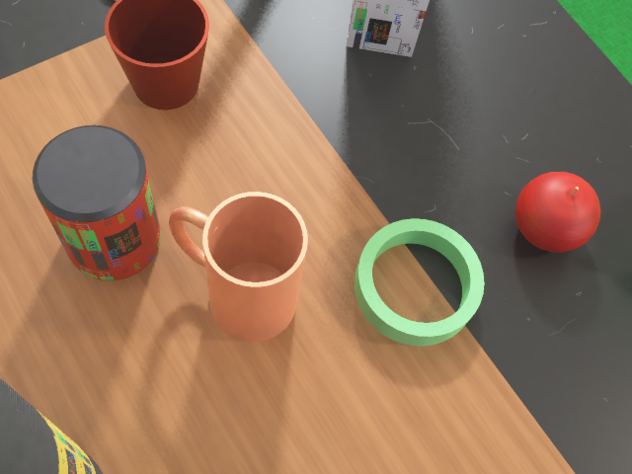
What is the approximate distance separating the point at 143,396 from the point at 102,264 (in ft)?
0.330

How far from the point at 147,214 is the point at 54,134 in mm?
158

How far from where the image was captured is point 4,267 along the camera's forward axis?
57.6cm

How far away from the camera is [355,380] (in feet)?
1.845

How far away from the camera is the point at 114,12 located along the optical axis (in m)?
0.598

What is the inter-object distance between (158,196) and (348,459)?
25.6cm

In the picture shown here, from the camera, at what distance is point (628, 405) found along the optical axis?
57.4 cm

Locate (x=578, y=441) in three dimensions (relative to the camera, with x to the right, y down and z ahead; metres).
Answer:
(0.193, 0.151, 0.559)

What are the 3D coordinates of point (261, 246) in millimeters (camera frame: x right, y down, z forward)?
(-41, 7, 564)

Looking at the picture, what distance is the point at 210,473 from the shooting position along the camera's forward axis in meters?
0.525

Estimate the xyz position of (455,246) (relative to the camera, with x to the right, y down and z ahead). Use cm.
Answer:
(10.9, 0.7, 59.0)

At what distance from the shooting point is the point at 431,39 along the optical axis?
708 mm

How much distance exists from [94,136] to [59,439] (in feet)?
0.684

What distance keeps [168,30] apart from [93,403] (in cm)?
31.7

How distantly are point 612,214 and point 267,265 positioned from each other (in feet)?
0.977

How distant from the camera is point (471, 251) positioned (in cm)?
59.0

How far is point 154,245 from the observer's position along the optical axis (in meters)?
0.574

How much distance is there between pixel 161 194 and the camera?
0.614 meters
